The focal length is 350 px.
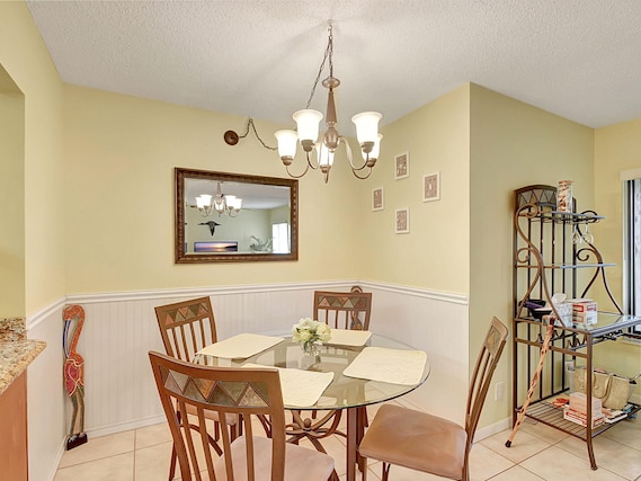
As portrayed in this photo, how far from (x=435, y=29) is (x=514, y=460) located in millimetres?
2600

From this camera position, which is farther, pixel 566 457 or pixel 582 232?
pixel 582 232

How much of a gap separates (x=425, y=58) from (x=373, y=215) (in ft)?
5.10

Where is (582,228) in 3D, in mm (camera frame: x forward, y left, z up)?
(3223, -2415, 114)

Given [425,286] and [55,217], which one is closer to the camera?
[55,217]

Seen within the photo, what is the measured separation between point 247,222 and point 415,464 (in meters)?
2.19

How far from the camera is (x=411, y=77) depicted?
2.34m

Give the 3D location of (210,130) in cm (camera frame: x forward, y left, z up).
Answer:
(287, 92, 92)

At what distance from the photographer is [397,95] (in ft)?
8.59

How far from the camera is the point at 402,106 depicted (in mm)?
2828

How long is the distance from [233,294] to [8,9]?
2.14 metres

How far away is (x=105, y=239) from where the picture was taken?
2500mm

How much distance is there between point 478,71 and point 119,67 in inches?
90.4

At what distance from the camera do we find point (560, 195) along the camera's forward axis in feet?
8.44

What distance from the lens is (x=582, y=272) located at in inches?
126

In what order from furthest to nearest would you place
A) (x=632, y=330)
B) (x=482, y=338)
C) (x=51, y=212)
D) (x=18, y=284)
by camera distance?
(x=632, y=330)
(x=482, y=338)
(x=51, y=212)
(x=18, y=284)

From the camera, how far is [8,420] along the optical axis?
4.43ft

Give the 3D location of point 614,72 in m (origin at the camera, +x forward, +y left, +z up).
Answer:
(2.27, -1.91, 1.09)

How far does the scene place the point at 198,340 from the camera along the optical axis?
2726mm

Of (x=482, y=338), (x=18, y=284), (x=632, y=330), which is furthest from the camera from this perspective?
(x=632, y=330)

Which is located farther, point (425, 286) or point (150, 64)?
point (425, 286)

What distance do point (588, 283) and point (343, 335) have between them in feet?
8.23

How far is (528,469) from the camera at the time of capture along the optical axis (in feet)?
6.93
